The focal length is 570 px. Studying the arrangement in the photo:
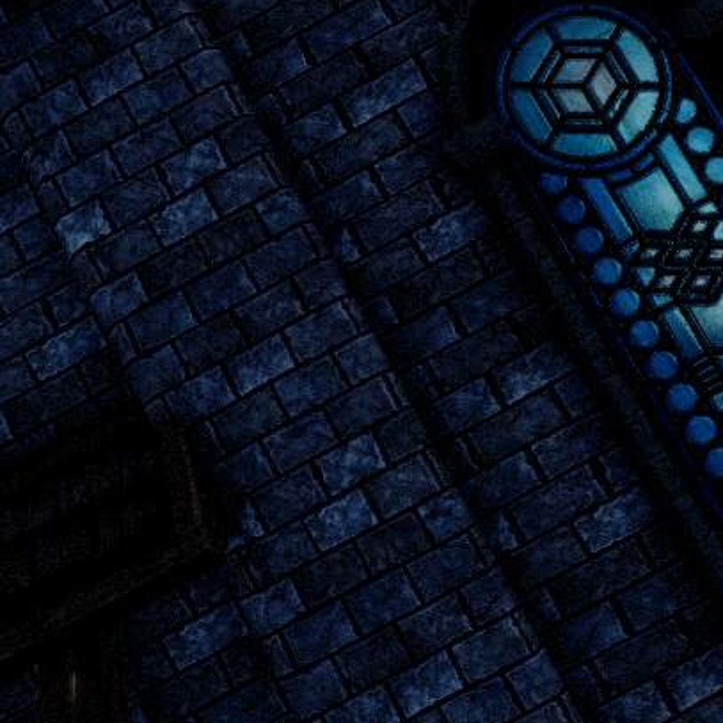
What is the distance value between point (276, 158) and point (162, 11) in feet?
2.84

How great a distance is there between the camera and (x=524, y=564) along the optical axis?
2.39 m

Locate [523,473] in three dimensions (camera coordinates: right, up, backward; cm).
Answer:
(73, -51, -247)

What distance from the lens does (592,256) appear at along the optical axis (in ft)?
8.65

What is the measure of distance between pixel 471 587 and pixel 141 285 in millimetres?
1915

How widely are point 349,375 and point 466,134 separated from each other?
3.96ft

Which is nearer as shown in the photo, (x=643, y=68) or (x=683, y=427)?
(x=683, y=427)

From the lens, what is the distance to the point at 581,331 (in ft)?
8.00

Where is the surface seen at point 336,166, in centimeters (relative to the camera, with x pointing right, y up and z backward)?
(-11, 91, -283)

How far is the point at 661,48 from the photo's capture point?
9.12 feet

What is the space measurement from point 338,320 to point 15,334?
160 centimetres

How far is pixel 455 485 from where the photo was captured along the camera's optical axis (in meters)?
2.32

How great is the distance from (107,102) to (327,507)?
6.78 feet

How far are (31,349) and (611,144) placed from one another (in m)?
2.91

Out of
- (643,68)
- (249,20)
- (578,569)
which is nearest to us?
(578,569)

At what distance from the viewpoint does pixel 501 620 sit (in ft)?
7.10

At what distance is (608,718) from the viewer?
2.23 m

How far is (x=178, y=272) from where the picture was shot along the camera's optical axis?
8.51 ft

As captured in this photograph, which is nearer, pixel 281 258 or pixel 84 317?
pixel 281 258

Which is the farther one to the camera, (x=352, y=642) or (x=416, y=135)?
(x=416, y=135)

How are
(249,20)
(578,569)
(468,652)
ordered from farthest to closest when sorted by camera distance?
(249,20)
(578,569)
(468,652)

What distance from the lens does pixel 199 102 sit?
273 centimetres

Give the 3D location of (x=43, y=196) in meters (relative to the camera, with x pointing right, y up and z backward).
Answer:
(-1.42, 0.72, -2.76)
